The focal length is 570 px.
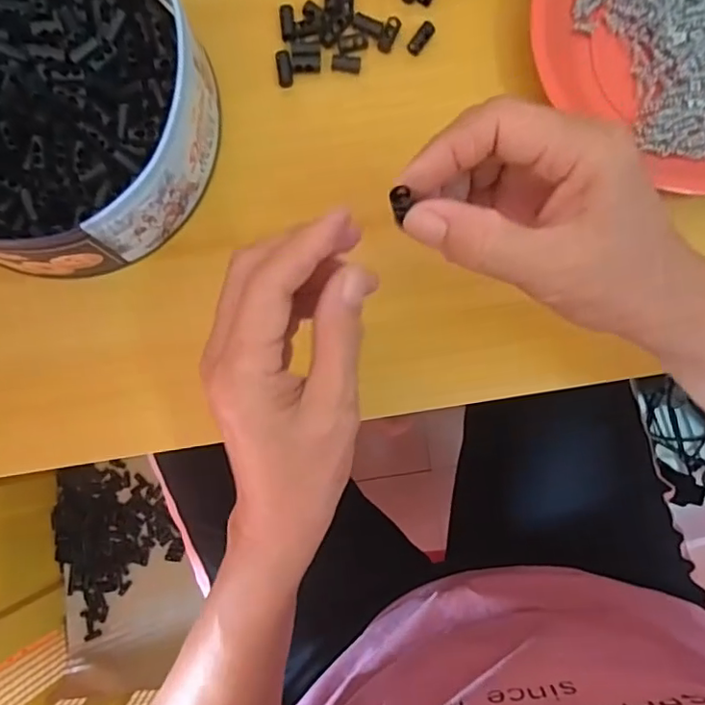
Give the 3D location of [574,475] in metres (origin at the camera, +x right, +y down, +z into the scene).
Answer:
(0.187, 0.106, 0.477)

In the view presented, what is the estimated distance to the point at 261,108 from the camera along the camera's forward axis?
37.1 centimetres

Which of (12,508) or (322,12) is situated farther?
(12,508)

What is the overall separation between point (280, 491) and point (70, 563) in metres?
0.753

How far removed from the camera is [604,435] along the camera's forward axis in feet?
1.515

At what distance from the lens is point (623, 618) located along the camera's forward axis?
36.4 centimetres

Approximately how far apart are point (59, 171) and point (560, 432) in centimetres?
41.3

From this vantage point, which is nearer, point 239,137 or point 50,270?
point 50,270

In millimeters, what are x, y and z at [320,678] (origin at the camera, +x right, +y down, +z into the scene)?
(-23, 237, 387)

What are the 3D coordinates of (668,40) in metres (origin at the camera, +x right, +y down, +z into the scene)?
(0.190, -0.184, 0.376)

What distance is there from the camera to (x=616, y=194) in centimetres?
22.5

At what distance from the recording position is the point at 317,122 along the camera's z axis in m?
0.380

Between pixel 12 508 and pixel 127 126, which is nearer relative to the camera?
pixel 127 126

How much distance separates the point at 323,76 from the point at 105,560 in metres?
0.739

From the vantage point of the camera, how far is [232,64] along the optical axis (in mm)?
366

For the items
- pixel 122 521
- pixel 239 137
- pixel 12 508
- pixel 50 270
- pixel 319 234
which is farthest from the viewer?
pixel 122 521

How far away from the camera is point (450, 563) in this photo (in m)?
0.522

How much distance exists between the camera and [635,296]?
23.5 centimetres

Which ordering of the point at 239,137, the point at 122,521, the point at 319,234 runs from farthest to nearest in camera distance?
the point at 122,521
the point at 239,137
the point at 319,234

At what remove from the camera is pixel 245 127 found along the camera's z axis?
370mm

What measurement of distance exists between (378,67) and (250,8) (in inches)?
3.26

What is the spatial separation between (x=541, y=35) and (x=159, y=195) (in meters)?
0.240

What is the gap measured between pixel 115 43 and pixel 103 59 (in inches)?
0.45
